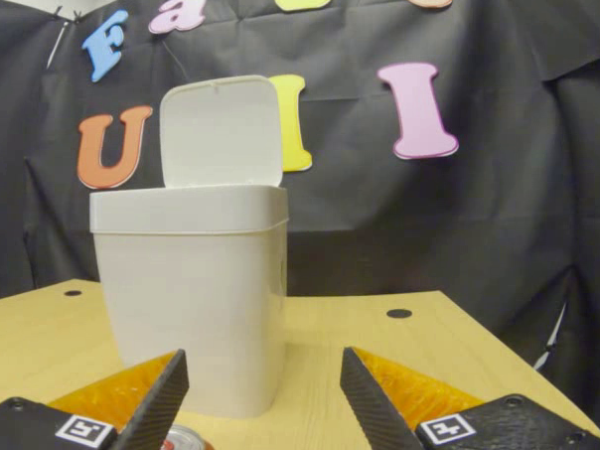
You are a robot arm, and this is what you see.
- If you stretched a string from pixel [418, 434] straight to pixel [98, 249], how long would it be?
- Straight line: 0.319m.
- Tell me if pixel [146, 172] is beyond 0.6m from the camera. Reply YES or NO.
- YES
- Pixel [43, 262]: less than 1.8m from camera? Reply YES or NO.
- YES
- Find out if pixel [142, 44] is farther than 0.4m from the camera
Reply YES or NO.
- YES
